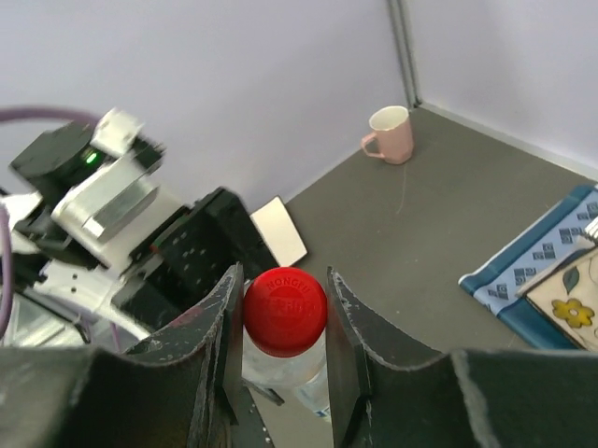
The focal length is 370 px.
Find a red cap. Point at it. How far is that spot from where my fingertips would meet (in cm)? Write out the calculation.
Where the fingertips would meet: pixel (289, 276), depth ≈ 14.9 cm
Red cap: pixel (285, 312), depth ≈ 13.1 cm
Ahead = object depth - fingertip depth = 13.1 - 14.9 = -1.8 cm
Right of the fingertips ≈ -0.1 cm
Down from the fingertips ≈ 1.0 cm
Distance = √(ahead² + right² + down²) = √((-1.8)² + (-0.1)² + 1.0²) = 2.1 cm
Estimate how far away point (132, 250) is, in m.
0.223
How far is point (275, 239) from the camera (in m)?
0.816
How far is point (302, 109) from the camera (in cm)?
86.1
